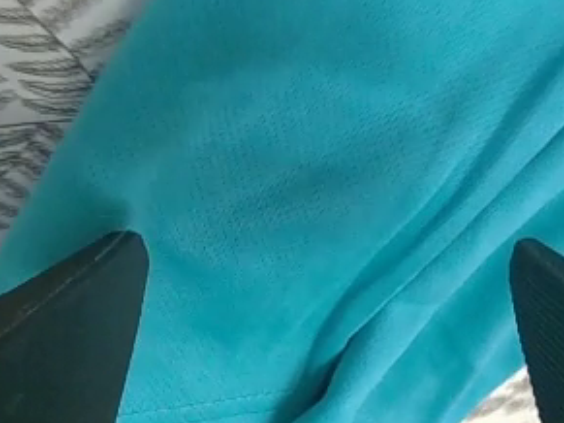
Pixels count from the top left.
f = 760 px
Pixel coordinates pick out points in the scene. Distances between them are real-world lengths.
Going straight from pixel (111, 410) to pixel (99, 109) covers 5.3 cm.
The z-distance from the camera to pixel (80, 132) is 14.2 cm.
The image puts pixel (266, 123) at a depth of 15.5 cm.
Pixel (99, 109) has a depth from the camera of 14.0 cm.
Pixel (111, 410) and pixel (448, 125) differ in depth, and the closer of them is pixel (111, 410).
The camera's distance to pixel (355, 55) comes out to 15.0 cm.
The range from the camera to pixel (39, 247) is 15.8 cm.
